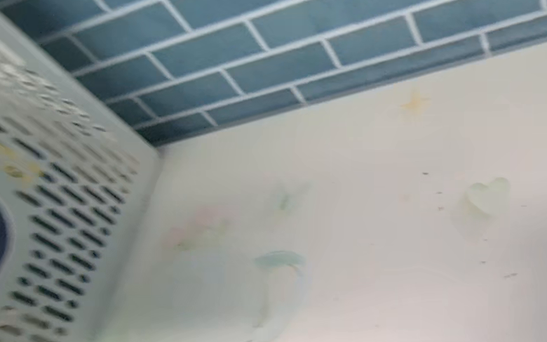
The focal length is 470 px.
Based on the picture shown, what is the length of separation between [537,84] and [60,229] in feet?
1.468

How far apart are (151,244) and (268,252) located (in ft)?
0.502

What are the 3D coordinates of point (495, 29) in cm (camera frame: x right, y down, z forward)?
(21.8, -13.3, 44.4)

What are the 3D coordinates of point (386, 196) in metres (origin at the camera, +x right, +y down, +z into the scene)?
(0.098, 0.020, 0.403)

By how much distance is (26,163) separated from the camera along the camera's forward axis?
1.642 feet

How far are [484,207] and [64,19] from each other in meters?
0.453

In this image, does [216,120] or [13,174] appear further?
[216,120]

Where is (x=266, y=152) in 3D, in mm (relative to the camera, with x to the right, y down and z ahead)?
(-1, -16, 531)

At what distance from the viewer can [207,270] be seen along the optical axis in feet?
1.554

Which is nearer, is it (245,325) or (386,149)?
(245,325)

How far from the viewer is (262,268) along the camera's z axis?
1.428 ft

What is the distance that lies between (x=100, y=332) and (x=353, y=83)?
342mm

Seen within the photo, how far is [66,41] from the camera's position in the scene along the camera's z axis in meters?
0.598

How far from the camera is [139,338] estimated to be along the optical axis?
1.541 ft

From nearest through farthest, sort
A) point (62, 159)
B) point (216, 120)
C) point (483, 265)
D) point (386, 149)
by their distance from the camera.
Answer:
point (483, 265), point (386, 149), point (62, 159), point (216, 120)

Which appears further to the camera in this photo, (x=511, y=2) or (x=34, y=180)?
(x=34, y=180)

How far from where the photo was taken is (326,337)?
35.4 centimetres

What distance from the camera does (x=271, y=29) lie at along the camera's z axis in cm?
51.9

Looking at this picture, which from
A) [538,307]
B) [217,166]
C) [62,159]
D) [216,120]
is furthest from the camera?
[216,120]

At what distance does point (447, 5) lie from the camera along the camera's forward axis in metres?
0.442

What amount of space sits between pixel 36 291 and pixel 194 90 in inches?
9.82

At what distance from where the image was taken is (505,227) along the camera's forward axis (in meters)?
0.318

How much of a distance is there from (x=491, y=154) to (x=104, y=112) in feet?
1.310
